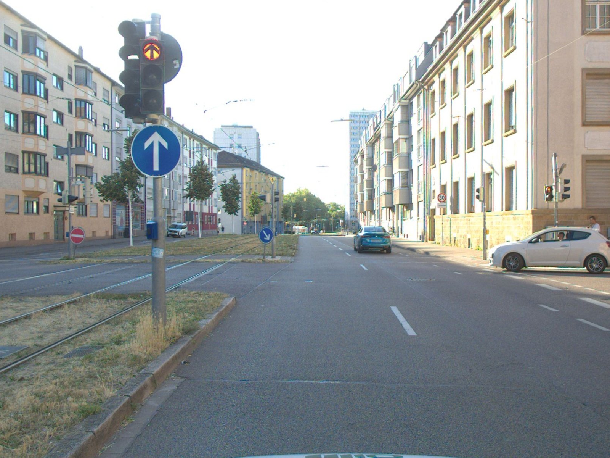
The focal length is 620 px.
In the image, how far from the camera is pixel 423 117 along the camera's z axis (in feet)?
152

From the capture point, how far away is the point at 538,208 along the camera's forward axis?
24899mm

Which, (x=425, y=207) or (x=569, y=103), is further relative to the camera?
(x=425, y=207)

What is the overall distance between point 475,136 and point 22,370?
2983cm

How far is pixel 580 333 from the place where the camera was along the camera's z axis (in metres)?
8.82

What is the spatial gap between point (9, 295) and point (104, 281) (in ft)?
10.6

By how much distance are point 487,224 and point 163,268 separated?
1751cm

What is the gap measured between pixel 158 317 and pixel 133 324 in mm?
624

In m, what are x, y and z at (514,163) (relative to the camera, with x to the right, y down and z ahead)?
(9.37, -2.76, 27.23)

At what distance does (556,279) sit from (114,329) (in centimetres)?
1275

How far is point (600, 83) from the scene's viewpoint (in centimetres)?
2509

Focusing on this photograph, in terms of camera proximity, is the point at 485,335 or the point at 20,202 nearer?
the point at 485,335

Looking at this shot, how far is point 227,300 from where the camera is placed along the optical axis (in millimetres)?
11299

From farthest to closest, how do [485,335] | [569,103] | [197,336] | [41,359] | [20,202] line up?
[20,202]
[569,103]
[485,335]
[197,336]
[41,359]

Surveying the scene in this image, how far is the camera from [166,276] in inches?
687

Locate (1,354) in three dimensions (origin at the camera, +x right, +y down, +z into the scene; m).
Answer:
(-3.35, 1.32, 6.91)

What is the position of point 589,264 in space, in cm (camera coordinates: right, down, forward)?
(916, 108, 1959)

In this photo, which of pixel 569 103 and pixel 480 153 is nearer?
pixel 569 103

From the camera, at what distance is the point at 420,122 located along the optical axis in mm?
47983

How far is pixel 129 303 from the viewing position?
1184cm

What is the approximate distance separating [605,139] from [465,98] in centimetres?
1139

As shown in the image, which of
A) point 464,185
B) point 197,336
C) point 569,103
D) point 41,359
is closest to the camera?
point 41,359

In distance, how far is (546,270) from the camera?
802 inches
